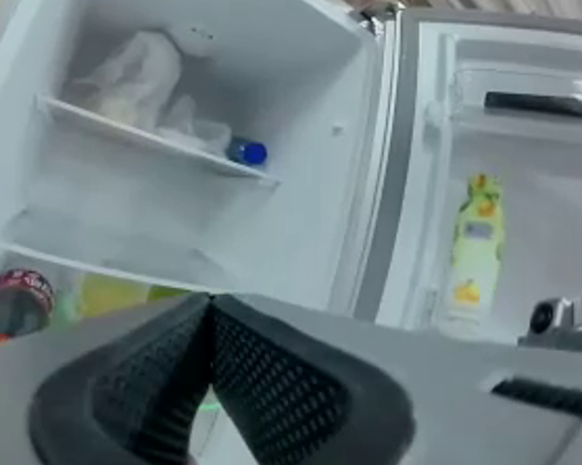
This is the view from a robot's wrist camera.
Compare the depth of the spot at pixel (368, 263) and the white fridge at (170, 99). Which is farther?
the white fridge at (170, 99)
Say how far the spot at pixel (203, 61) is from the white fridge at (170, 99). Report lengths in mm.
about 108 millimetres
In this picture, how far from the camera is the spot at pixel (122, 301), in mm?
about 463 millimetres
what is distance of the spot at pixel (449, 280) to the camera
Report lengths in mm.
about 326 millimetres
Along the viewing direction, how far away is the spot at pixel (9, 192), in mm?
about 335 millimetres
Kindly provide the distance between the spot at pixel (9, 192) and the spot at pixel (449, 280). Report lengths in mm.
about 559 millimetres
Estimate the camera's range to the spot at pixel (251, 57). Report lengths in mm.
about 517 millimetres
